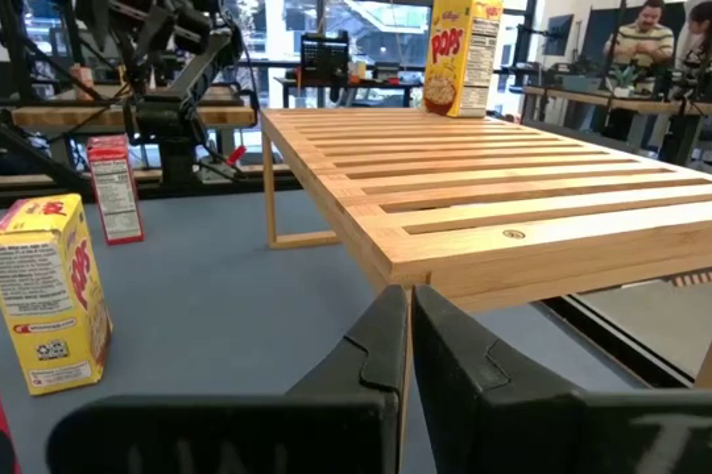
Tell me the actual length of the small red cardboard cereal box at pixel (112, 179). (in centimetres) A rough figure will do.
13 centimetres
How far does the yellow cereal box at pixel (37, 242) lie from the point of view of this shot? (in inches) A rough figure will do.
10 inches
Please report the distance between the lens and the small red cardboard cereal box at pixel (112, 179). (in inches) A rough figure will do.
20 inches
